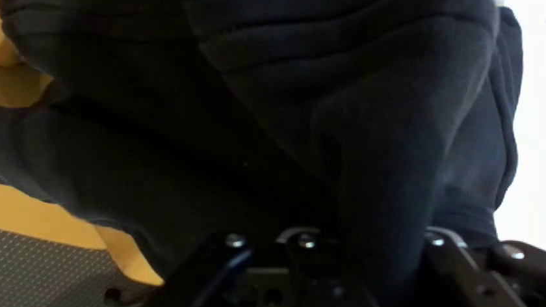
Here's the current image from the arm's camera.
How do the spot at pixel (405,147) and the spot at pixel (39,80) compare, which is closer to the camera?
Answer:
The spot at pixel (405,147)
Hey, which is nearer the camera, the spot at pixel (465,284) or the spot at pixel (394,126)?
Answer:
The spot at pixel (465,284)
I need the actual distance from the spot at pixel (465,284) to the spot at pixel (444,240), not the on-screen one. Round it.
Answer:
1 inch
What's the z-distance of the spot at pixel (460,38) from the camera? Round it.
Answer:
5 inches
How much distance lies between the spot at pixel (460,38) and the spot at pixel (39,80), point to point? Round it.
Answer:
35 inches
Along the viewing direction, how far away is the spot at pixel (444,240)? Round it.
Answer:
5 inches
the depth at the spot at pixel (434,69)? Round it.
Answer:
5 inches
